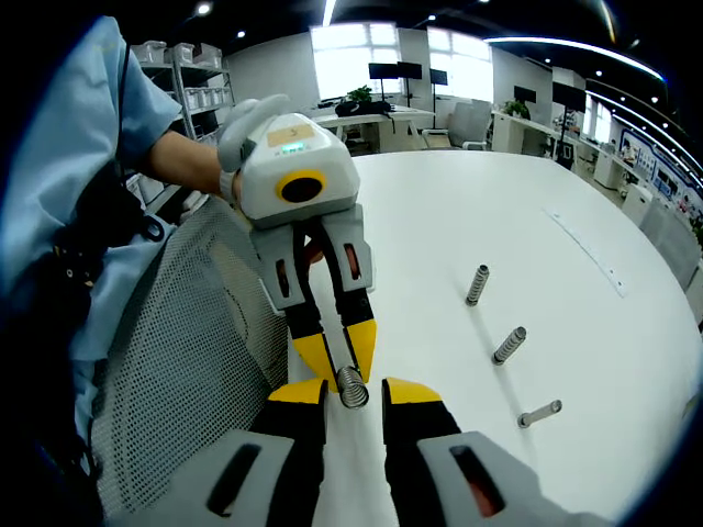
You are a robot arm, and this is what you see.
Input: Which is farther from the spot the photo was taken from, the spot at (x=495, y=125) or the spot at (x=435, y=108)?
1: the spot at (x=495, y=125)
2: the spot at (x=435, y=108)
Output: 2
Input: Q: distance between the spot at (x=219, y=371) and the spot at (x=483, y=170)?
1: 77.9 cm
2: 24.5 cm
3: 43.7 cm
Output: 1
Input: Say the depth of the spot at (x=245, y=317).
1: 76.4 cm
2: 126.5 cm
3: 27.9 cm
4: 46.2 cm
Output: 3
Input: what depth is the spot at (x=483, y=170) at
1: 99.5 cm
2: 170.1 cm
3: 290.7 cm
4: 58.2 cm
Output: 4
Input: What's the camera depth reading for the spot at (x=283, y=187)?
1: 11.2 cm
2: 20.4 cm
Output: 1
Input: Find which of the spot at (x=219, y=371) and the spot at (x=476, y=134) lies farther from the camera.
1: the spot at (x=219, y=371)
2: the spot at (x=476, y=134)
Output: 2
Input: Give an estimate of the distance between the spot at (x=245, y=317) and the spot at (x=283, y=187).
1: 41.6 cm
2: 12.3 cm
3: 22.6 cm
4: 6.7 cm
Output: 3
